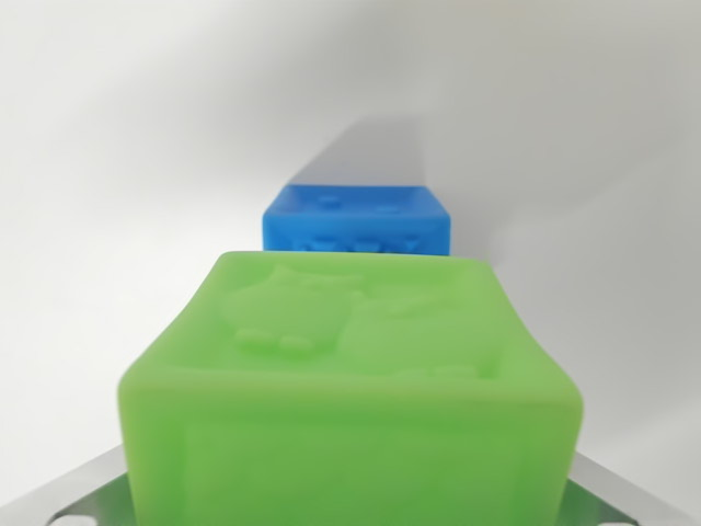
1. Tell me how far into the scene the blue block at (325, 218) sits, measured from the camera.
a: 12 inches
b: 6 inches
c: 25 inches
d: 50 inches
b
